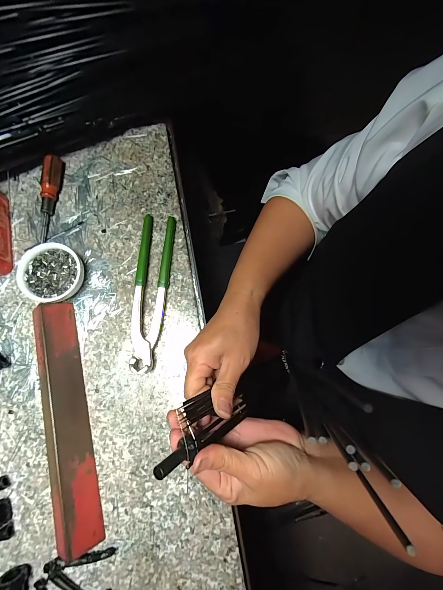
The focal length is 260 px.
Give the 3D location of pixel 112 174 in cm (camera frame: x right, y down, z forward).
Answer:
(-15.4, -17.1, 37.3)

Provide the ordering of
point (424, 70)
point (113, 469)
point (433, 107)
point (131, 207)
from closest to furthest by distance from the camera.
point (433, 107) → point (424, 70) → point (113, 469) → point (131, 207)

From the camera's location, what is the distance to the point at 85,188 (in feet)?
1.21

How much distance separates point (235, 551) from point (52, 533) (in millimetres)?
194

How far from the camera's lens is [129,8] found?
0.28m

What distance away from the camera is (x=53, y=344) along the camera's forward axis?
302 mm

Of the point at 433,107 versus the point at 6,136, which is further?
the point at 6,136

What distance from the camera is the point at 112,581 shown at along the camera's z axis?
27.0 cm

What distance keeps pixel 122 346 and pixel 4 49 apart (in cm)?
35.2

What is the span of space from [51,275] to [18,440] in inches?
7.55

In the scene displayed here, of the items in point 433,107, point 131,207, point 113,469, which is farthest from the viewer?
point 131,207

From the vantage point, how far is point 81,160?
15.02 inches

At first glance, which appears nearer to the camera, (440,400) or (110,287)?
(440,400)

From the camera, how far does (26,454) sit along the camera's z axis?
296 mm

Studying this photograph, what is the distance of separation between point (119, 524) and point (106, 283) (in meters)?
0.27

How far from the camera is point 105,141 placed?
0.39 meters

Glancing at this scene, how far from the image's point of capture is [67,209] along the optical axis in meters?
0.36

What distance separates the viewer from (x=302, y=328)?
0.35 metres

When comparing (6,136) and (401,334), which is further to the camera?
(6,136)

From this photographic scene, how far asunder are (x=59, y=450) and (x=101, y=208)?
11.57 inches

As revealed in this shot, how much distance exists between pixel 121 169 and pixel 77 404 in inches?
12.38

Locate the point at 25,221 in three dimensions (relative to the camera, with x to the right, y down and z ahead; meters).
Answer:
(-0.268, -0.100, 0.360)

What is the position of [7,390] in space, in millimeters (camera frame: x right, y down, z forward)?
(-252, 112, 311)
